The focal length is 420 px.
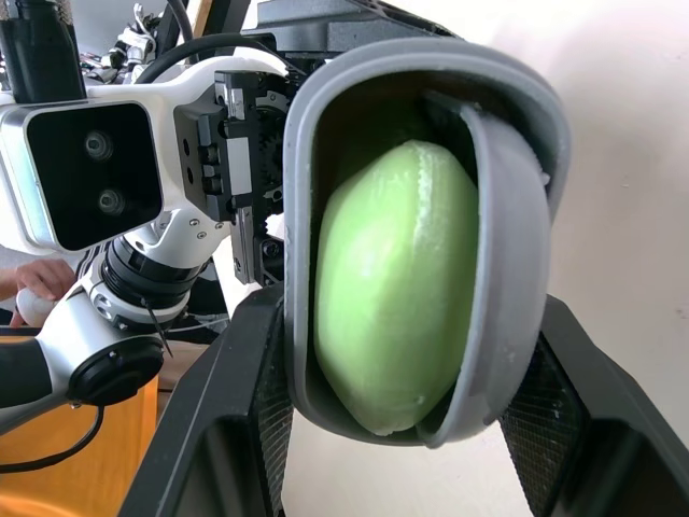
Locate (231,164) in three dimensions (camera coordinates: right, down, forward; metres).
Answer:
(-0.037, -0.031, 0.136)

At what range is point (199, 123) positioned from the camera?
0.451ft

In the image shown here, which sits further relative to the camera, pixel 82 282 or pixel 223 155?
pixel 82 282

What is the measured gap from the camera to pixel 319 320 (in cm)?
6.3

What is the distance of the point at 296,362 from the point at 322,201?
2.6 cm

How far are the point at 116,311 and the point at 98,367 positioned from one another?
42mm

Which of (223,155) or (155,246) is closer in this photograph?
(223,155)

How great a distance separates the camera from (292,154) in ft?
0.199

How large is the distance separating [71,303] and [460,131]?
0.322 meters

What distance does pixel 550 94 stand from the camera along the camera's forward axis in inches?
2.31

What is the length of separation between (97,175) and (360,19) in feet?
0.296

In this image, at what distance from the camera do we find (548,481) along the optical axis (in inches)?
2.47

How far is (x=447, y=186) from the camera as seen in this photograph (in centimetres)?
5.4

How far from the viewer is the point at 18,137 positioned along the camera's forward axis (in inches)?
4.36

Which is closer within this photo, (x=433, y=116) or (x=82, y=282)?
(x=433, y=116)

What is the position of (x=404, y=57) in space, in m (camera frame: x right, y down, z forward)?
(0.008, -0.027, 0.056)

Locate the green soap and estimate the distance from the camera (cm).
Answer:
(399, 290), 5.4 cm

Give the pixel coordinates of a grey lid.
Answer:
(505,269)

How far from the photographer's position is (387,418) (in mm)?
62
